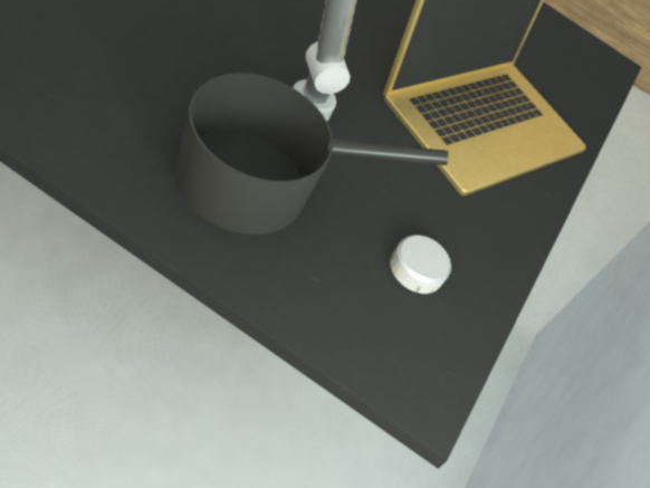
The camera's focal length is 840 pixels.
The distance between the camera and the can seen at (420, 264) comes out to 1.19 m.
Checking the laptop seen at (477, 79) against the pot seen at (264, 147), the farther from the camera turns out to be the laptop.
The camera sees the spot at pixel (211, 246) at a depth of 1.13 m.
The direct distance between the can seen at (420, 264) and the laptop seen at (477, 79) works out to 0.51 m.
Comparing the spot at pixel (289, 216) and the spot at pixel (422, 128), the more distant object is the spot at pixel (422, 128).
